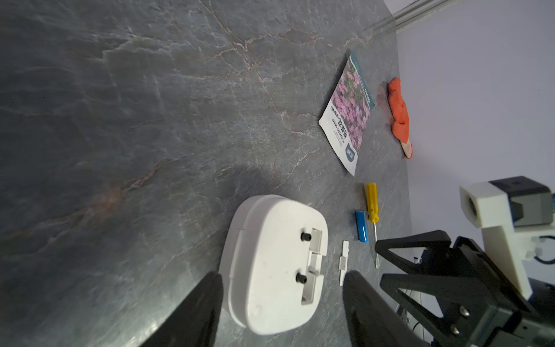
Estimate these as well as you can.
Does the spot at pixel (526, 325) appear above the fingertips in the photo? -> No.
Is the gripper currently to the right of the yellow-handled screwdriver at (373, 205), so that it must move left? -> no
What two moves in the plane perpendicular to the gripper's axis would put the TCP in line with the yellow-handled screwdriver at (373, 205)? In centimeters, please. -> Go 16.4cm to the right and 11.8cm down.
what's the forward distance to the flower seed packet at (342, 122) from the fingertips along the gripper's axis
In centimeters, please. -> Approximately 22.1cm.
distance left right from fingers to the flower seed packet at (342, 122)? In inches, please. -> Looks like 3.6in to the right.
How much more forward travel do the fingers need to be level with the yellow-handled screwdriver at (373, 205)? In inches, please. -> Estimated 8.6in.
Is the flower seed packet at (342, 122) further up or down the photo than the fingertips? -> In the photo, the flower seed packet at (342, 122) appears further up.
